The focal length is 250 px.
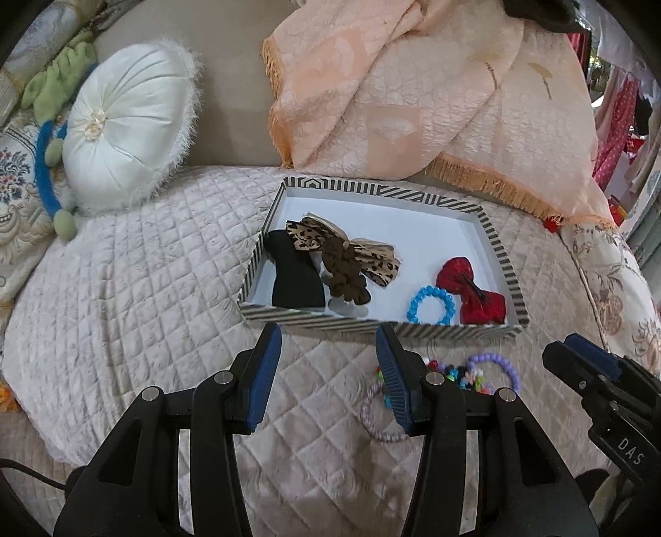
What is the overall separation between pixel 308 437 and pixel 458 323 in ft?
0.663

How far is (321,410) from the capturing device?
0.202m

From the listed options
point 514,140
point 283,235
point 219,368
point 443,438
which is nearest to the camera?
point 443,438

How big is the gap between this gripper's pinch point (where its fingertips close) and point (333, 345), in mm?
122

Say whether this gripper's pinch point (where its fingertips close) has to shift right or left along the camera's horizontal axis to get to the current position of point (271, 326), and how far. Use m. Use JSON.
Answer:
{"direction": "left", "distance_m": 0.025}

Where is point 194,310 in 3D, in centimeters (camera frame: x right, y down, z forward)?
(-15.1, 4.4, 26.0)

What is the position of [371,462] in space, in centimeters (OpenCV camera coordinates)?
(3.8, 16.3, 17.0)

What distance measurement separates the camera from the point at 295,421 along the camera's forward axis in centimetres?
19.4

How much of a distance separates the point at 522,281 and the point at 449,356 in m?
0.205

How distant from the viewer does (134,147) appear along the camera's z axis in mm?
308

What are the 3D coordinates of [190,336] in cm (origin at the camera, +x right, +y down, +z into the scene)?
(-14.6, 7.0, 23.8)

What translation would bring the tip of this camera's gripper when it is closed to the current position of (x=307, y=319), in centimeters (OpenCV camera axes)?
(-1.8, 1.1, 10.5)

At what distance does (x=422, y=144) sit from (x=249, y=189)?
30.8cm

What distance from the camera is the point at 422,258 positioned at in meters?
0.325

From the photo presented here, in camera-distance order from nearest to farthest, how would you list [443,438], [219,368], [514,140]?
[443,438]
[219,368]
[514,140]

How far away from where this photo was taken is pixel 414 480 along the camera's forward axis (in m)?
0.156

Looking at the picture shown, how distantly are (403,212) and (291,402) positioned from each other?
1.030ft

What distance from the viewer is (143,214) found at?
0.364m

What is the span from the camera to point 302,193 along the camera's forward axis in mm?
386

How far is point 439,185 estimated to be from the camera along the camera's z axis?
1.465 ft

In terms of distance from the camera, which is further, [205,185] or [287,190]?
[205,185]

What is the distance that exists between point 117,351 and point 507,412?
0.338 metres

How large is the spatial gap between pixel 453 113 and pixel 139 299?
0.545 m

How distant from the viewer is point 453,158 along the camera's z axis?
38.7cm

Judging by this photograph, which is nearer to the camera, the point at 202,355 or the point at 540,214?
the point at 202,355

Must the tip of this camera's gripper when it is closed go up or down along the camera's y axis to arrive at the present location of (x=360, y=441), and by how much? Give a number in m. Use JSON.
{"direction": "down", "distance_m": 0.113}

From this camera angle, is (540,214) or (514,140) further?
(540,214)
